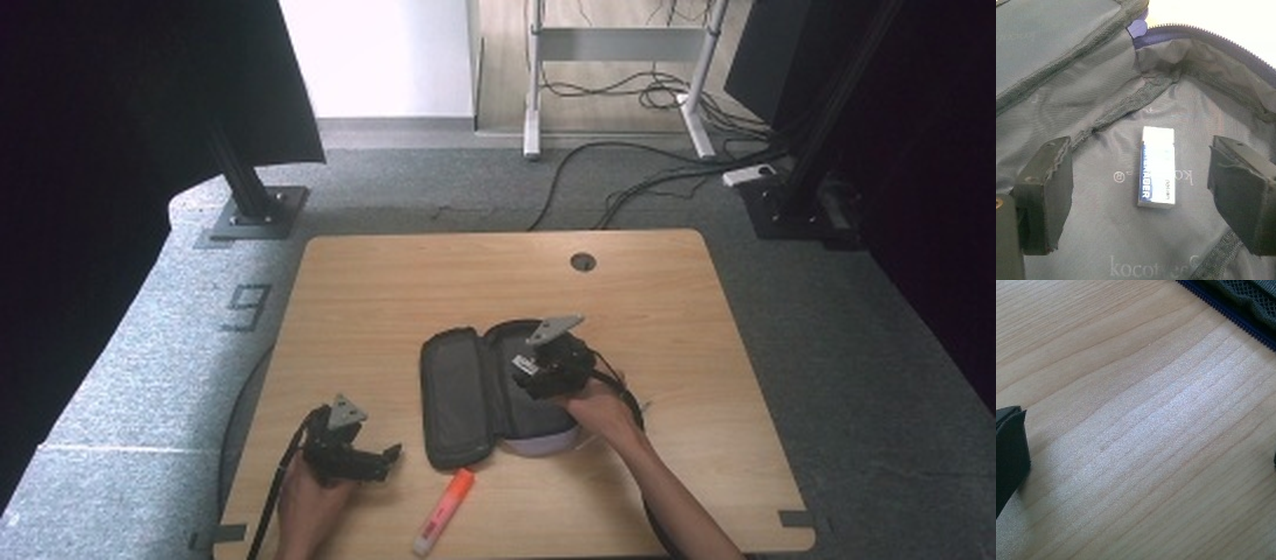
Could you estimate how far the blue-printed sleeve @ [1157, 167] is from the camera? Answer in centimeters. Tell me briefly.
Its depth is about 13 cm.
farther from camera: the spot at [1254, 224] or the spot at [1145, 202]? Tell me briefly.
The spot at [1145, 202] is further away.
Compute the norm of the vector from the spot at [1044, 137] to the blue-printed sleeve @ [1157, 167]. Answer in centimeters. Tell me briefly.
Roughly 6 cm in a straight line.
